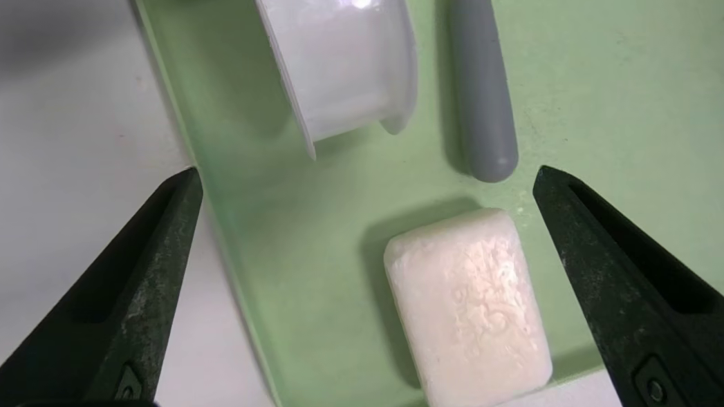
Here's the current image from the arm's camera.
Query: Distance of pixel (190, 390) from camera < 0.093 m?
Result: nope
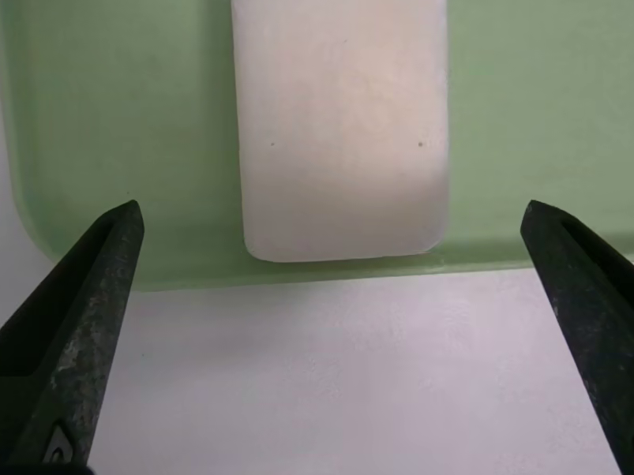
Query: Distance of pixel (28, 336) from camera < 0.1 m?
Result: yep
